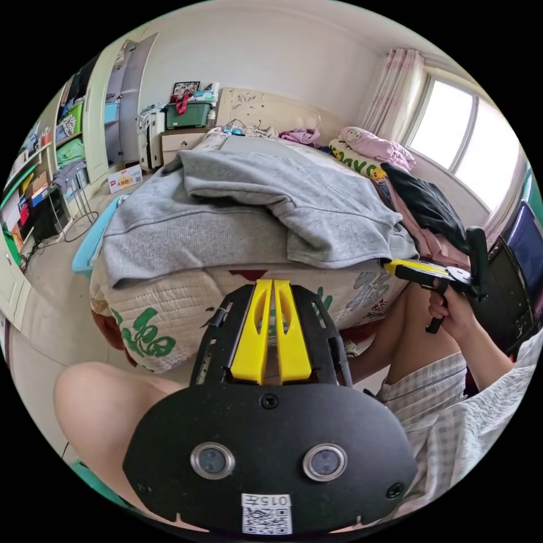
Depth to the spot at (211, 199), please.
Around 20.2 centimetres

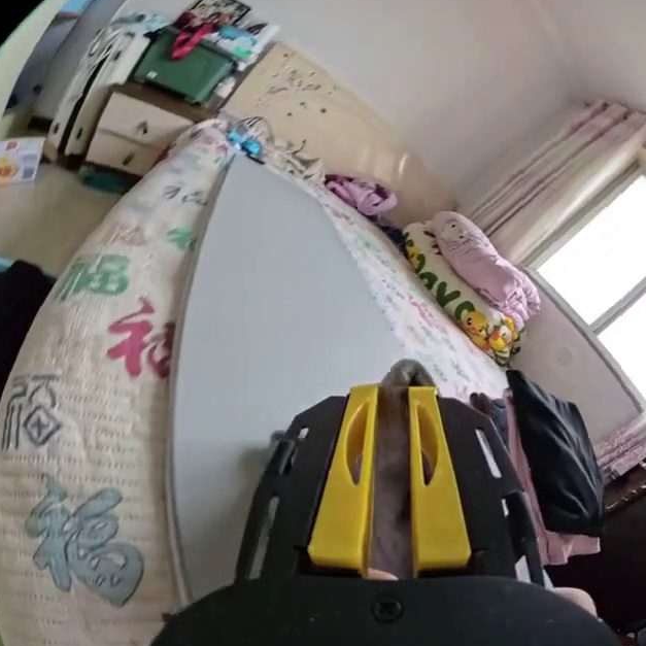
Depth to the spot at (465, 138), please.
Around 220.5 centimetres

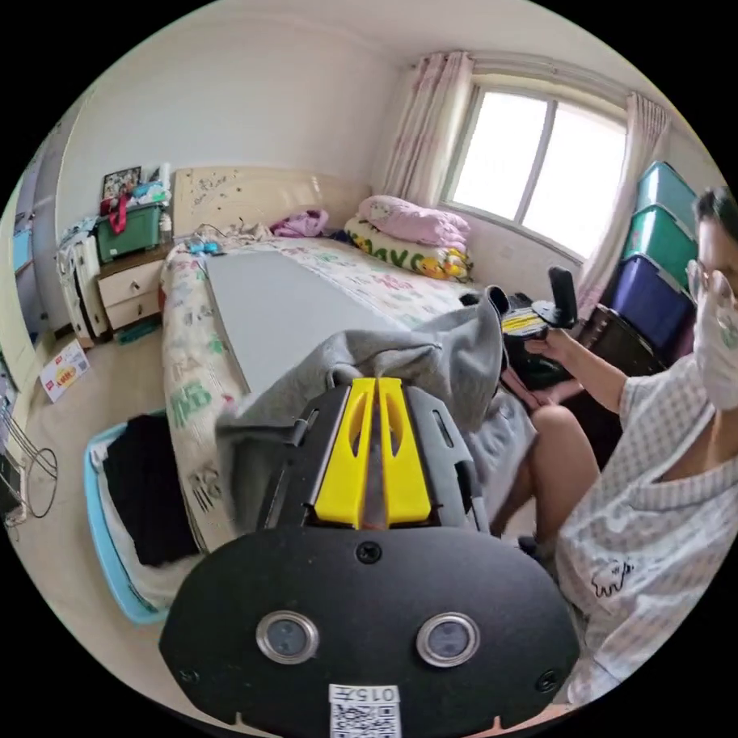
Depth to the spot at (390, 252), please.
Around 163.2 centimetres

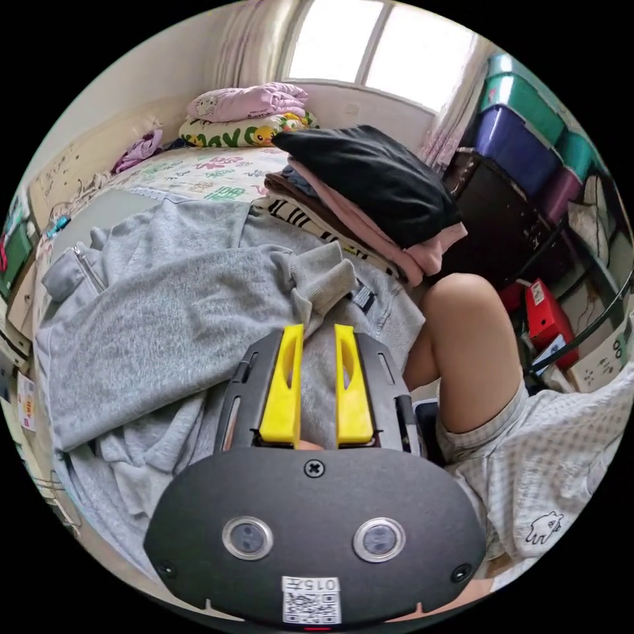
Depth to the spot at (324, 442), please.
Around 15.7 centimetres

